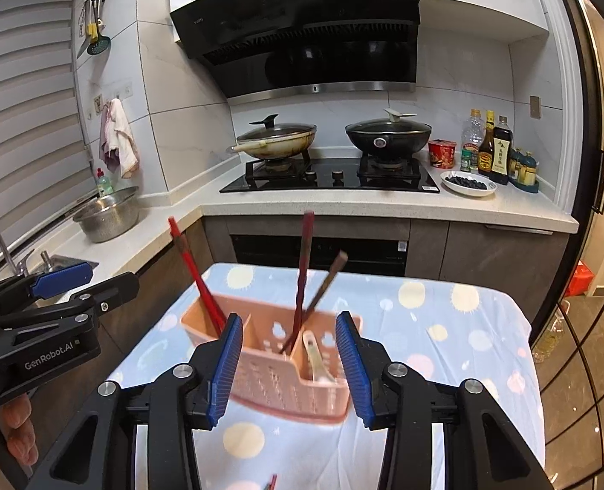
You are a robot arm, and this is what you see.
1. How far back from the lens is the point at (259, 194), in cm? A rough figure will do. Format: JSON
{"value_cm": 85}
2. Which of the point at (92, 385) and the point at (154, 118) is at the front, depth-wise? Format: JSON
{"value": "point at (92, 385)"}
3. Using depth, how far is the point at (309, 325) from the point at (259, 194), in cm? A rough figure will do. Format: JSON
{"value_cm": 65}
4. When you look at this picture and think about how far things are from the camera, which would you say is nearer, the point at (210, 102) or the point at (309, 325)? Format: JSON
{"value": "point at (309, 325)"}
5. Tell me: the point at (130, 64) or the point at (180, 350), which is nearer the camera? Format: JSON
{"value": "point at (180, 350)"}
